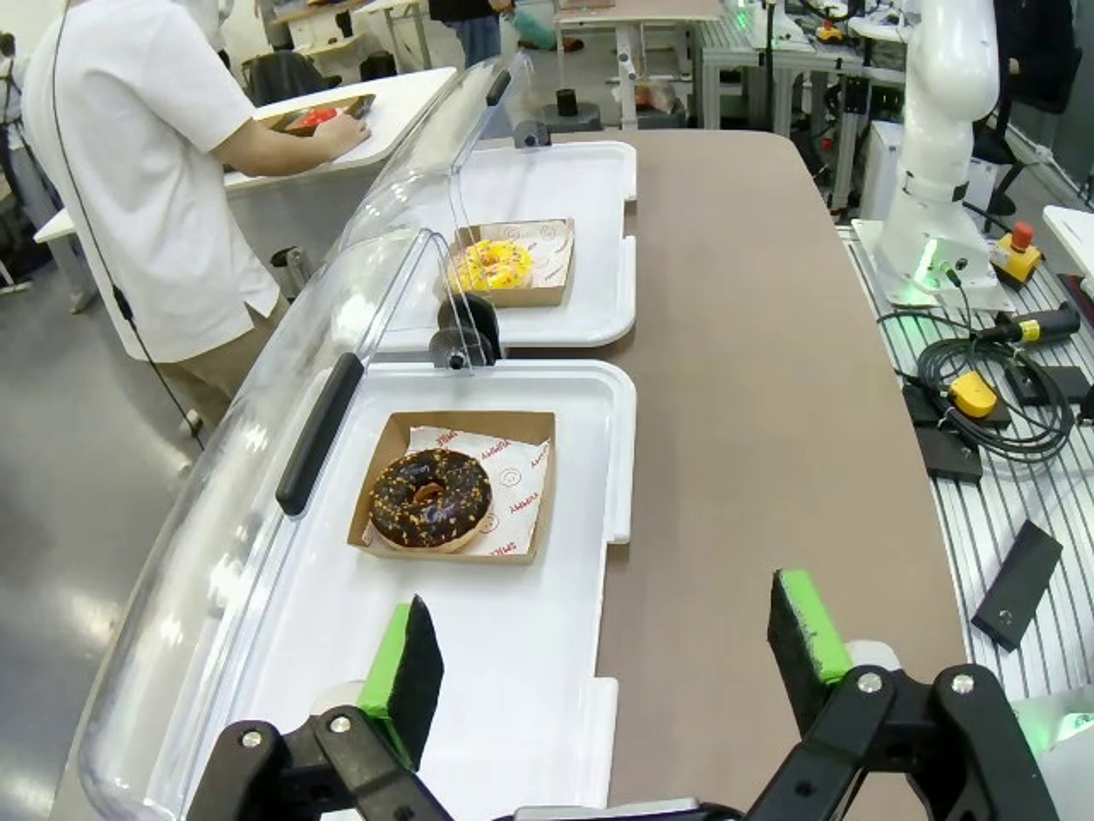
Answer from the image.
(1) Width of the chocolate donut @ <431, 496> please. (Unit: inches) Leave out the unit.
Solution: 3.5
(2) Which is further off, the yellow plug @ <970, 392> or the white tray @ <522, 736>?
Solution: yellow plug
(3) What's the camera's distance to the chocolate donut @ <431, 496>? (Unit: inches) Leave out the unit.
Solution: 17.8
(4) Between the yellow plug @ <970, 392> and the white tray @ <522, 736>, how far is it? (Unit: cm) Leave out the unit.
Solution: 64.7
